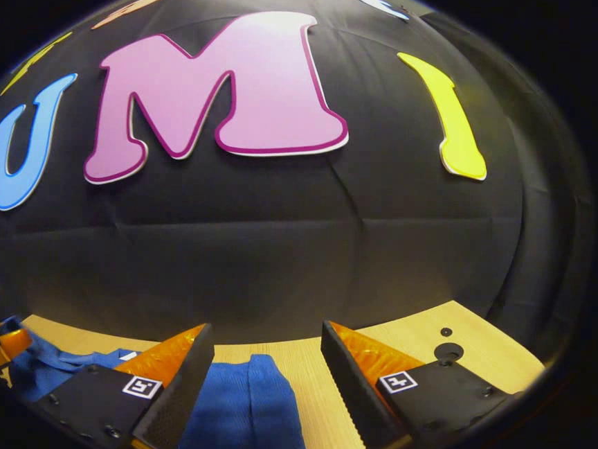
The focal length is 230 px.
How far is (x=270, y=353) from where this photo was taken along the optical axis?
29.7 centimetres

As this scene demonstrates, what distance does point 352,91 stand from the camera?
23.3 centimetres

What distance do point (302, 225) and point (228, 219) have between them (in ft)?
0.29

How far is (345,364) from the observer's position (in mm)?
92

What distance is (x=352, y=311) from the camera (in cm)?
32.2

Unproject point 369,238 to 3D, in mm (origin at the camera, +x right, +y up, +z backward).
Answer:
(95, -20, -286)

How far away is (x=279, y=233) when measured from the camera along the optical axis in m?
0.26

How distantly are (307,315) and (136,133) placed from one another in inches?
14.77

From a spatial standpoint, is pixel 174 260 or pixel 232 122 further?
pixel 174 260

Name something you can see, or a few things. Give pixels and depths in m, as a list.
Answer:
- table (412,348): 0.272 m

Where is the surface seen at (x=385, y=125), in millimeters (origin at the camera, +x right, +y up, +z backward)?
(118, 147, -251)

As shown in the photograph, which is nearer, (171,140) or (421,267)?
(171,140)

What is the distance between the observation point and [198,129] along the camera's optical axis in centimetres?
21.6

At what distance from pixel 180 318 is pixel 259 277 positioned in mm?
150

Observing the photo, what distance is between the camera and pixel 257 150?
232 mm

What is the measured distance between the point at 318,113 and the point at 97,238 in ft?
1.14

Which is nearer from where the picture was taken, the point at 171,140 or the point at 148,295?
the point at 171,140

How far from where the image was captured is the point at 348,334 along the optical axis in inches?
4.67
